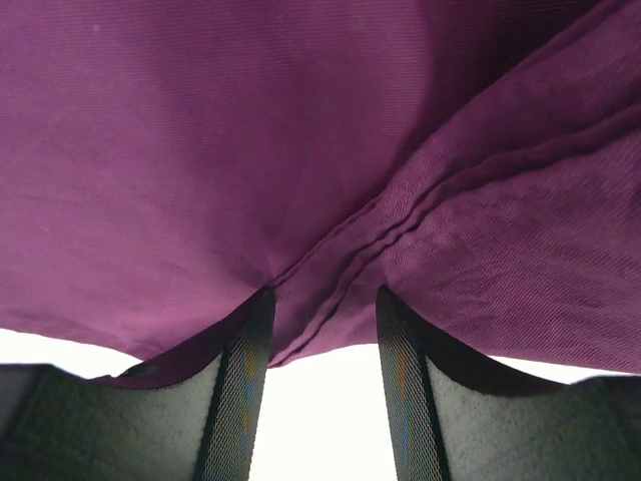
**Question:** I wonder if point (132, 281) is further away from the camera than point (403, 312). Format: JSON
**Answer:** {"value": true}

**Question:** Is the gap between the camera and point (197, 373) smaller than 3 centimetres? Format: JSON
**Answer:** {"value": false}

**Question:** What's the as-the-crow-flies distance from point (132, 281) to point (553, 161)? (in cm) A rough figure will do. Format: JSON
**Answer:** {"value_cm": 15}

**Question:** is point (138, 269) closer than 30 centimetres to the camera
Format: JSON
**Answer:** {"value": true}

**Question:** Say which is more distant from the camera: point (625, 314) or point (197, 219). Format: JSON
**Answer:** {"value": "point (197, 219)"}

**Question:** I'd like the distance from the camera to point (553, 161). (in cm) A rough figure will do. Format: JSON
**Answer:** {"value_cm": 9}

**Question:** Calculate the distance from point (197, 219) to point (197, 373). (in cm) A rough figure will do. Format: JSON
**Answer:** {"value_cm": 7}

